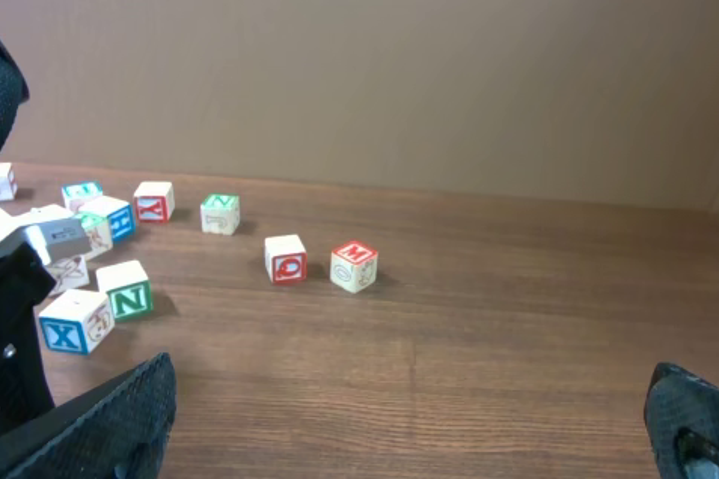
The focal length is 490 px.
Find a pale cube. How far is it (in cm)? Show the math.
Location: (76, 318)
Endpoints: (76, 289), (76, 353)
Size in the image = 353 − 289 = 64 px
True size ≈ 4.3 cm
Distance from the camera = focal length × true size ÷ size in the image = 490 × 4.3 ÷ 64 = 32.9 cm
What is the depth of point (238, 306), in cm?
39.3
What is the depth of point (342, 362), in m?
0.351
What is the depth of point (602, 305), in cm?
45.5
